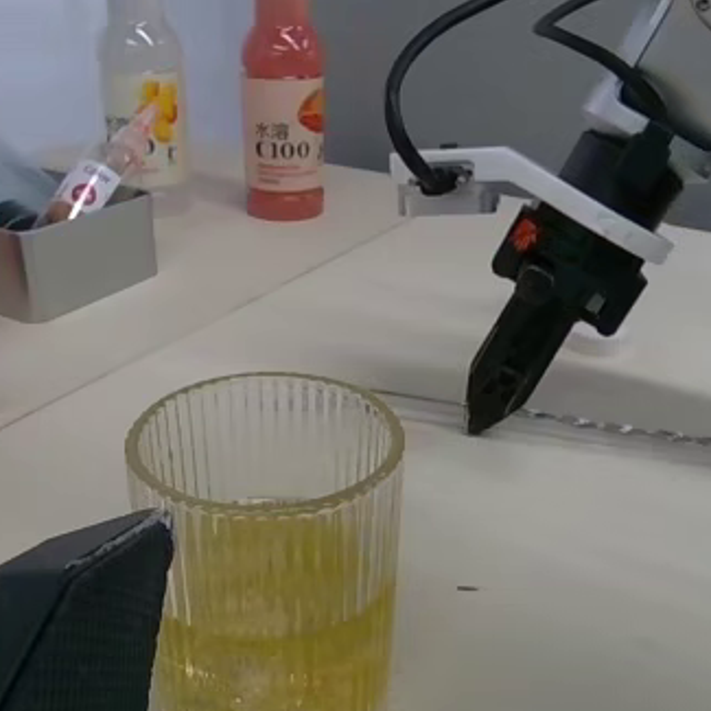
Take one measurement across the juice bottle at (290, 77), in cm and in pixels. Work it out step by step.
Actual size ≈ 5.9 cm
Endpoints: (243, 77), (322, 77)
Apparent size = 322 - 243 = 79 px
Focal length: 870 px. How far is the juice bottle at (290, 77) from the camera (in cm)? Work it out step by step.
Distance from the camera = focal length * actual size / apparent size = 870 * 5.9 / 79 = 65.0 cm
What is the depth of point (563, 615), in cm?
29.4
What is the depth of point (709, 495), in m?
0.358
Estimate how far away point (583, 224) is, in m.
0.339
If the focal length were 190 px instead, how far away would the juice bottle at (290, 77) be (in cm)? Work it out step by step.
Distance from the camera = focal length * actual size / apparent size = 190 * 5.9 / 79 = 14.2 cm
